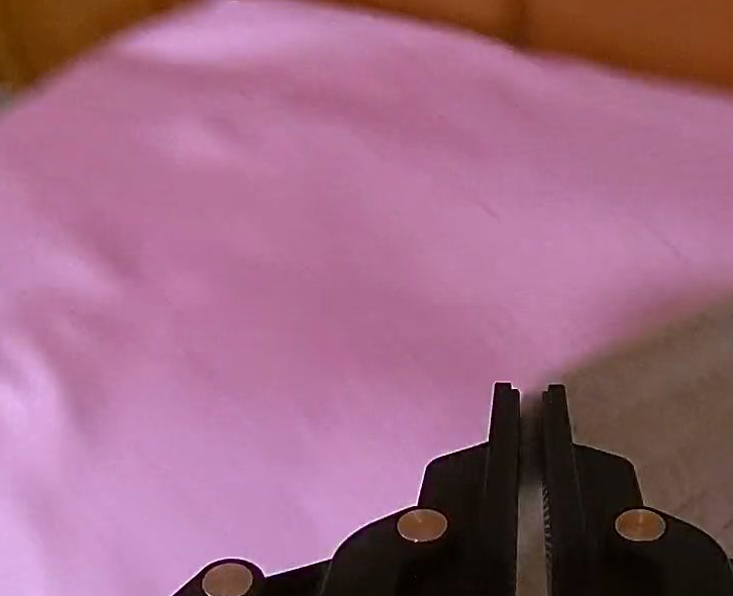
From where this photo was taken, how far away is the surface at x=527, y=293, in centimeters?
24 cm
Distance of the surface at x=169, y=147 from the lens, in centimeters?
35 cm
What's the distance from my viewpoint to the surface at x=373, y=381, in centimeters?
23 cm
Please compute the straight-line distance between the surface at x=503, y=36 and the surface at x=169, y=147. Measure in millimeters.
254 mm
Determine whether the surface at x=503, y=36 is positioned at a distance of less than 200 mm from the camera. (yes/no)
no
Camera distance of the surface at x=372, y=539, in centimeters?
8 cm
